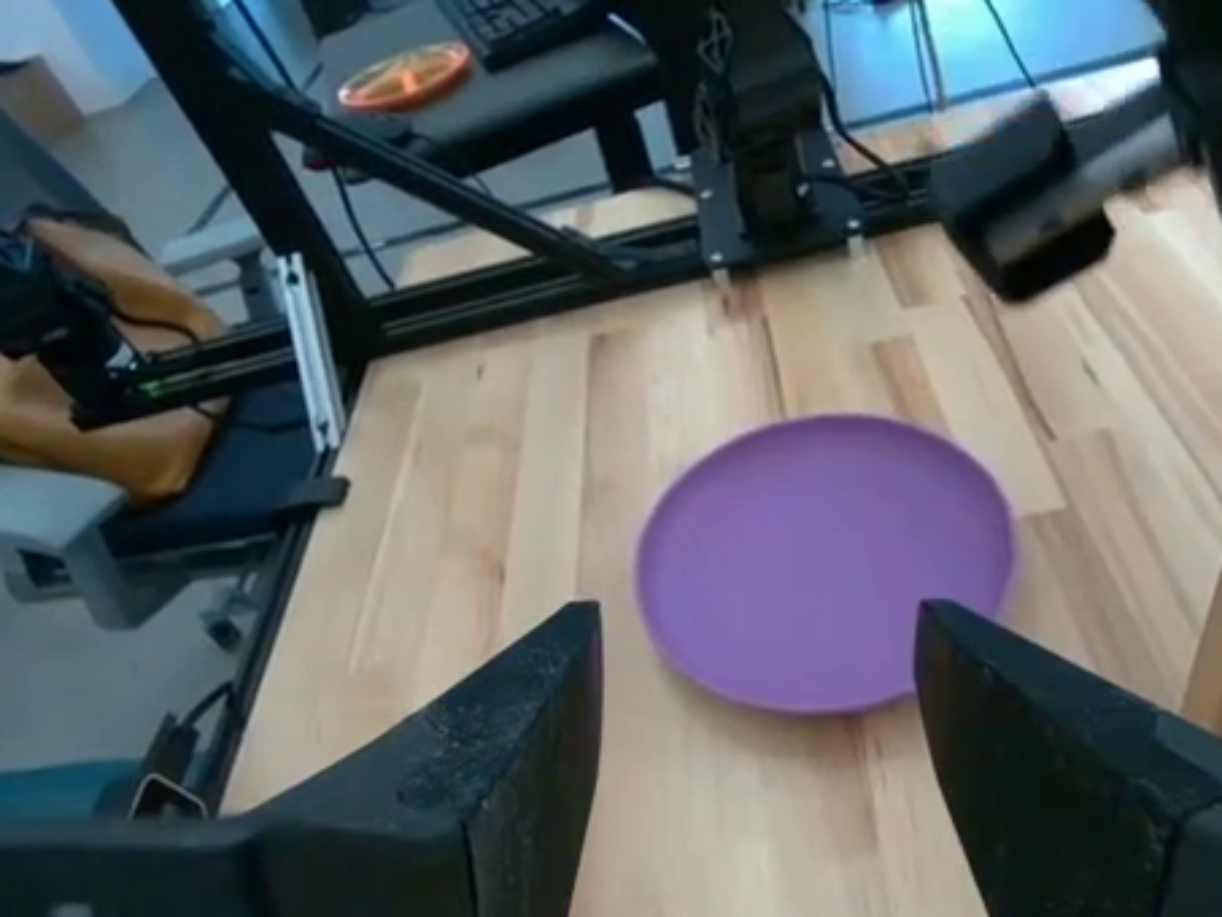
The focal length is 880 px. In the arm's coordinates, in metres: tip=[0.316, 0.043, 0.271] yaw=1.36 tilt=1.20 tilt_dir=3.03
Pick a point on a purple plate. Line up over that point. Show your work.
Purple plate: at (826, 556)
Where the gripper would land: below the image
Offset right in the image: about -0.001 m
Offset up in the image: about 0.258 m
Image right, in the arm's axes = (cos(yaw), sin(yaw)) = (cos(1.36), sin(1.36)) = (0.209, 0.978)
Image up, in the arm's axes = (-sin(yaw), cos(yaw)) = (-0.978, 0.209)
Move = offset right * image right + offset up * image up = -0.001 * (0.209, 0.978) + 0.258 * (-0.978, 0.209) = (-0.253, 0.053) m
Target = tip + move = (0.316, 0.043) + (-0.253, 0.053) = (0.063, 0.096) m
Distance to move = sqrt((-0.253)^2 + 0.053^2) = 0.258 m
Lined up before the move (within 0.02 m)? 0.258 >= 0.02, so no
